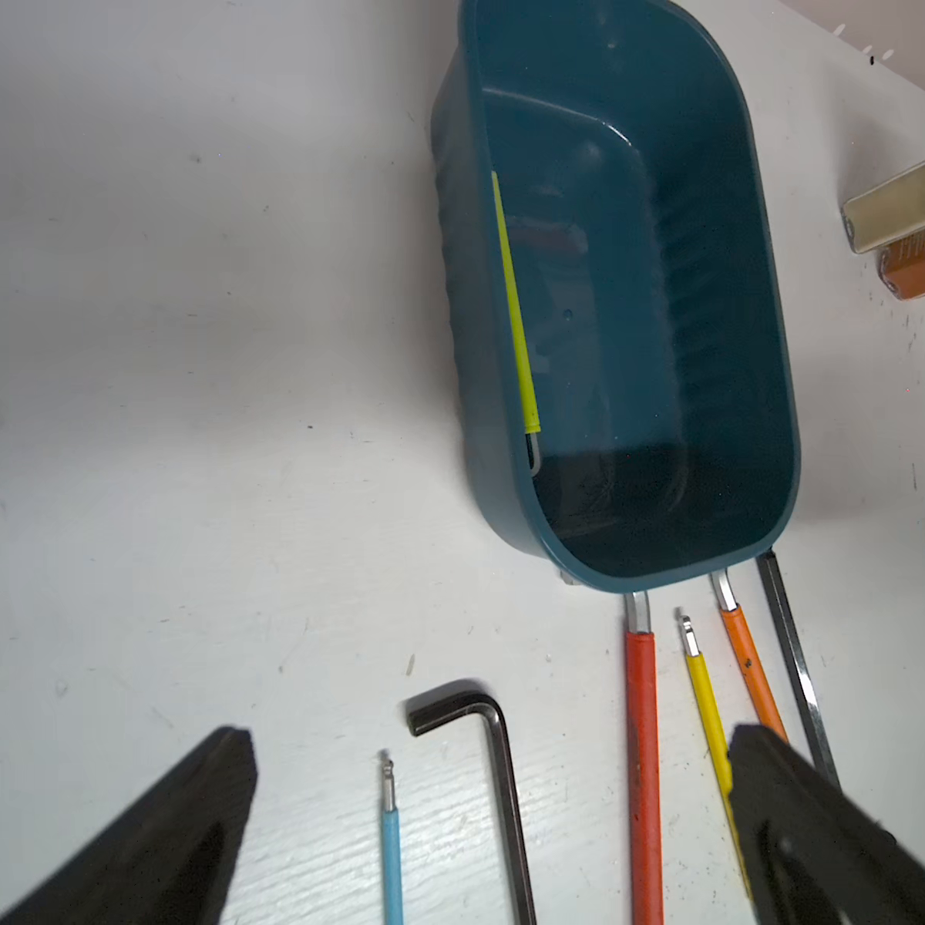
How far does the teal storage box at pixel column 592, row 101 sit from the gripper fingertips?
Answer: 303 millimeters
